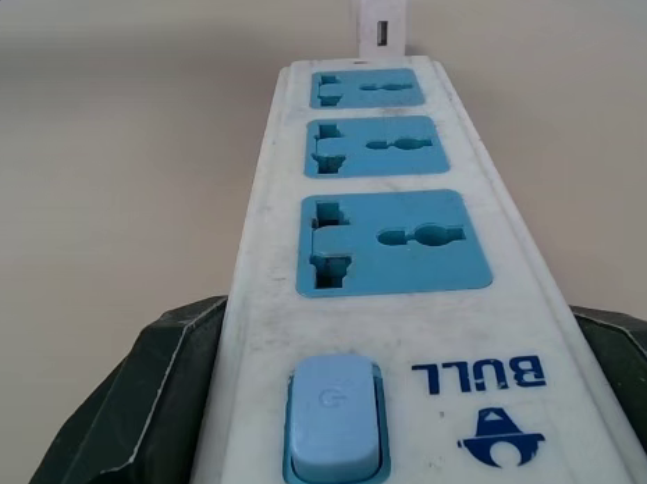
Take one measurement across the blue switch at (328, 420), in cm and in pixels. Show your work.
Real span ≈ 1.1 cm
Edge pixels: (288, 420), (377, 420)
Apparent span = 377 - 288 = 89 px
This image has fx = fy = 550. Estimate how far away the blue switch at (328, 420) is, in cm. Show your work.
Distance = focal length × real span / apparent span = 550 × 1.1 / 89 = 6.8 cm
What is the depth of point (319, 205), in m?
0.114
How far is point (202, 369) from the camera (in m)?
0.079
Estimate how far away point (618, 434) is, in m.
0.069
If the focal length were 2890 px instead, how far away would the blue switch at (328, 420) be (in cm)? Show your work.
Distance = focal length × real span / apparent span = 2890 × 1.1 / 89 = 35.7 cm
